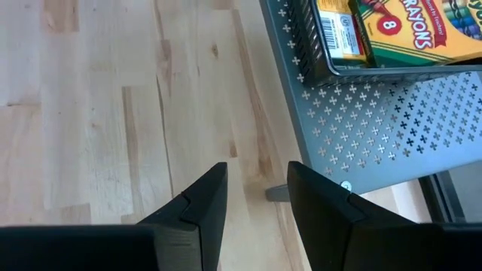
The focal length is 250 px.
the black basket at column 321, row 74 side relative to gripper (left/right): Right.
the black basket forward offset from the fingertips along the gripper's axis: 87 mm.
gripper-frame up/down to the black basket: Up 34 mm.
